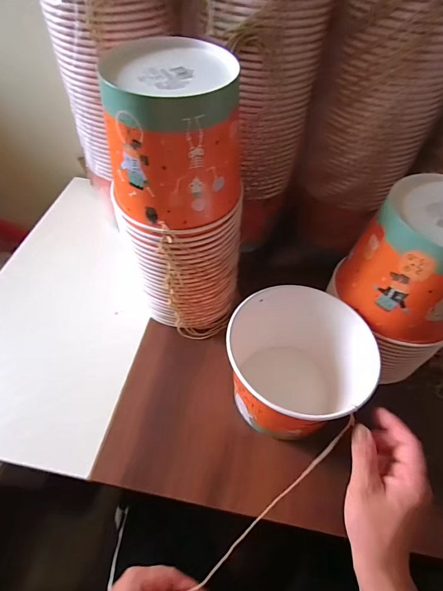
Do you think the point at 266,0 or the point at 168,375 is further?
the point at 168,375

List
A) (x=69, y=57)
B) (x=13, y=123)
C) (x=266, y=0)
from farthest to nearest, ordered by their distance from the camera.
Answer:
(x=13, y=123)
(x=69, y=57)
(x=266, y=0)

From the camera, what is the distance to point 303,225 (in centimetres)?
65.6

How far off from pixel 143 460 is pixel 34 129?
1.176m

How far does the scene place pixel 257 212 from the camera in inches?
22.24

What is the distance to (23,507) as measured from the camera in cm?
107.2

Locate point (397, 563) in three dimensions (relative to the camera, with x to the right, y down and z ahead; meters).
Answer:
(0.145, 0.221, 0.275)

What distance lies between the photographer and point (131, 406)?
1.471 feet

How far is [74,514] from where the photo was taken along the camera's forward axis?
3.951 feet

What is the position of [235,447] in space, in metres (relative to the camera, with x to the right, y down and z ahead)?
(0.018, 0.195, 0.428)

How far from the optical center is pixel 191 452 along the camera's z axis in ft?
1.384

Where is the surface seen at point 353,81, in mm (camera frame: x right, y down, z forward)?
(160, -259, 417)

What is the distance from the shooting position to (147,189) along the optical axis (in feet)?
1.152

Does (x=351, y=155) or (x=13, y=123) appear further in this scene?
(x=13, y=123)

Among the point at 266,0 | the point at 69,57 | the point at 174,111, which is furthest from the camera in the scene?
the point at 69,57

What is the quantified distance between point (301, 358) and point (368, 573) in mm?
259

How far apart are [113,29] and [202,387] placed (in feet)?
1.494

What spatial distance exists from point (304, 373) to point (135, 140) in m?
0.367

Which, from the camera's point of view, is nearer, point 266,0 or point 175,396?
point 266,0

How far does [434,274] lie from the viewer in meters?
0.329

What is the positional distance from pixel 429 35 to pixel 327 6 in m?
0.113

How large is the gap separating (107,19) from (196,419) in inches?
19.31

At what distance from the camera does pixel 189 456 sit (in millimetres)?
419
